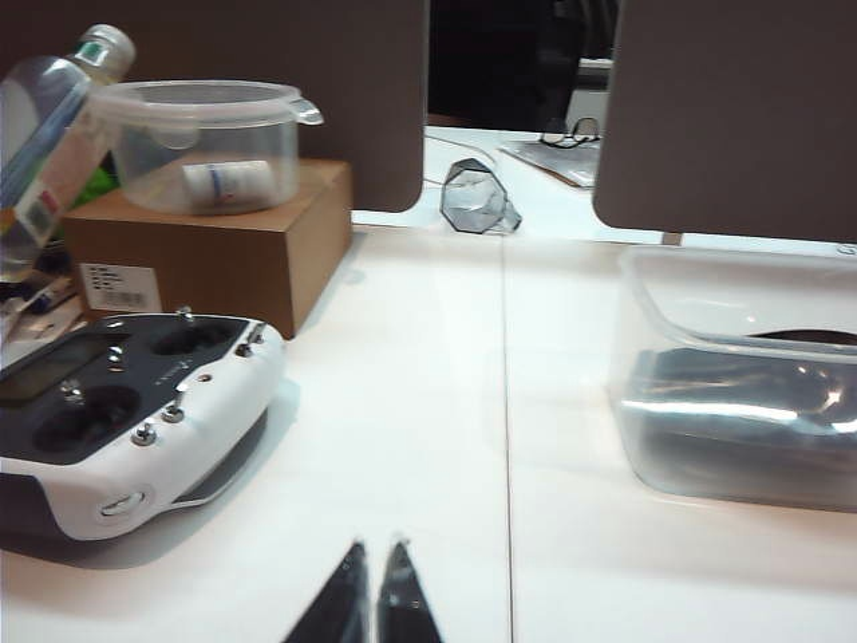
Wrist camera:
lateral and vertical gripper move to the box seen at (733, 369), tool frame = 0.153 metres right, 0.088 metres down
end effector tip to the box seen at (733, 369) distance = 0.260 metres
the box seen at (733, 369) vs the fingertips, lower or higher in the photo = higher
